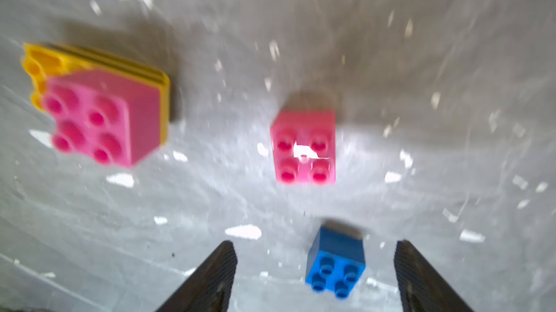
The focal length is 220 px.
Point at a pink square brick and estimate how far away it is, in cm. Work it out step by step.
Pixel: (103, 108)
Endpoints: (90, 156), (114, 74)
Size in pixels = √((114 - 90)² + (156 - 74)²) = 85 px
True size ≈ 3.5 cm
Distance = focal length · true size / size in pixels = 220 · 3.5 / 85 = 9.1 cm
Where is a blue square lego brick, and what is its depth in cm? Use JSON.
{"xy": [335, 263], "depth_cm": 14.0}
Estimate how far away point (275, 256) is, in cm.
17.3
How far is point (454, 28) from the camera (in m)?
0.10
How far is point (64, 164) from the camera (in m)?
0.15
